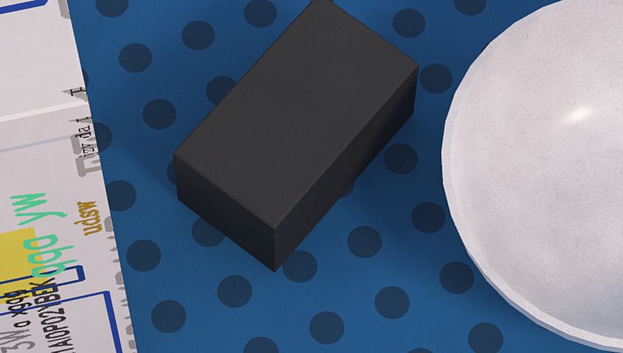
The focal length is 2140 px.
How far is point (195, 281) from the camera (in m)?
0.754
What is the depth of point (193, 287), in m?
0.753
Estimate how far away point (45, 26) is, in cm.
47.3
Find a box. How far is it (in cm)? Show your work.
Position in the image: (295, 132)
Endpoints: (213, 225), (378, 35)
Size in the image = √((378 - 213)² + (225 - 35)²) = 252 px
Physical size ≈ 8.9 cm
Depth = focal length · physical size / size in the image = 2140 · 8.9 / 252 = 75.6 cm
